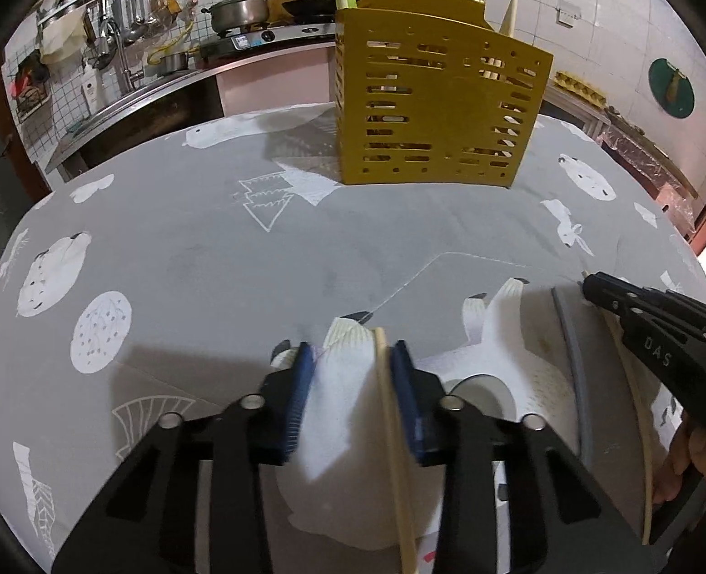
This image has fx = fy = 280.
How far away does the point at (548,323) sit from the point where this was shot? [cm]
13.3
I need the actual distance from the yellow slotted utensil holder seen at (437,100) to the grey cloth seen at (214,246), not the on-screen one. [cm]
17.1
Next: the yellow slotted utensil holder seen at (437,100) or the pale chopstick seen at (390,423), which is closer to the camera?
pale chopstick
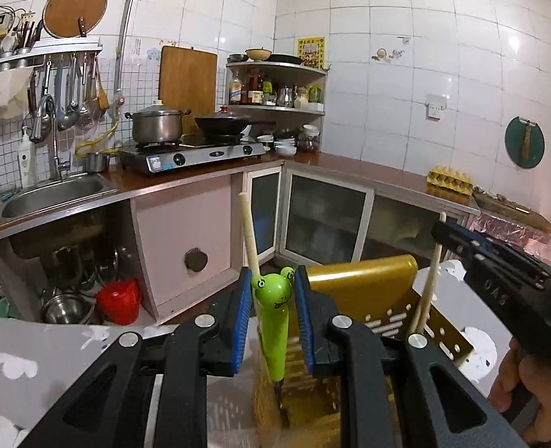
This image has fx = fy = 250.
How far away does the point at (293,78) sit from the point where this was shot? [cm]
167.6
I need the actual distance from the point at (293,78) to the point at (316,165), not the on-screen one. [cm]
84.6
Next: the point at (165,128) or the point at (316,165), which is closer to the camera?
point at (165,128)
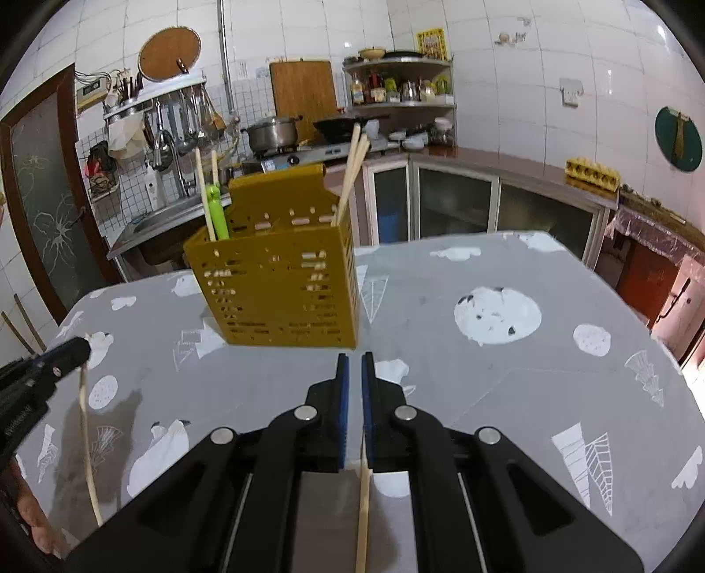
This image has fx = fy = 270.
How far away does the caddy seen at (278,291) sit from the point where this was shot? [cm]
23.6
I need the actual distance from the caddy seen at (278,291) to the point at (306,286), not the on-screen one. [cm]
2.6
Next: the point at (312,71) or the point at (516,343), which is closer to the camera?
point at (516,343)
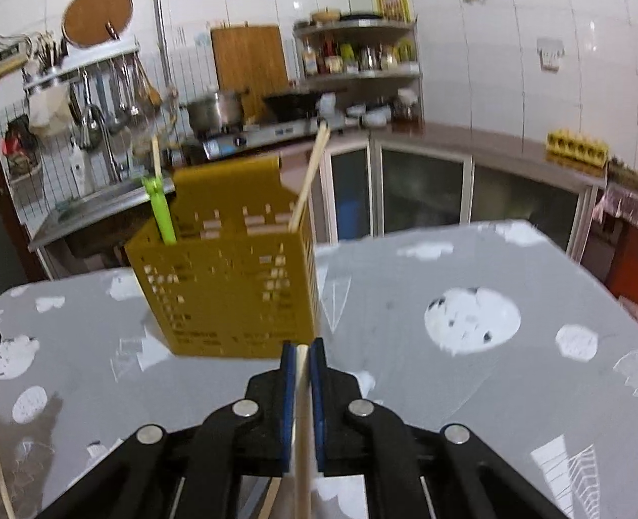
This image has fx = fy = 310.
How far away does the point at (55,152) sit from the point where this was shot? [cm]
100.8
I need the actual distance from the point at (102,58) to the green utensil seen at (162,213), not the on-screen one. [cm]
136.6
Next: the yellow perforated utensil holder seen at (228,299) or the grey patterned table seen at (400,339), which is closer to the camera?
yellow perforated utensil holder
